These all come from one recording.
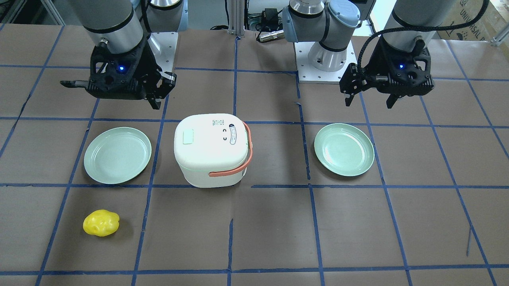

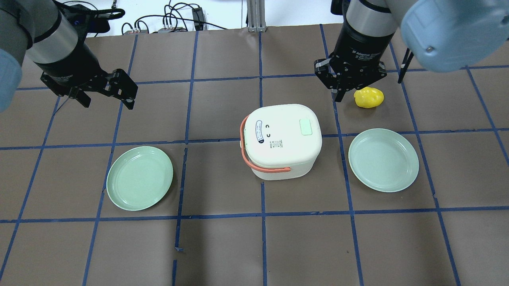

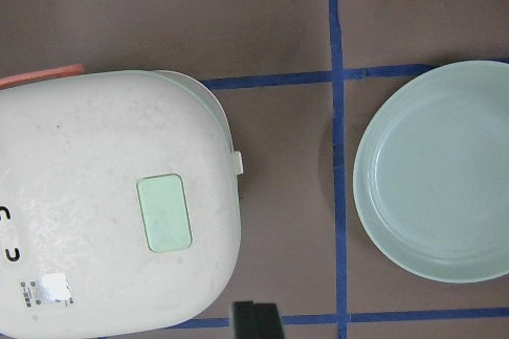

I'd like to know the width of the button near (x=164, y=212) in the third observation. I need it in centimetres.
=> 2.7
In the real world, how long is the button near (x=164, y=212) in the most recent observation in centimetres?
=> 4.5
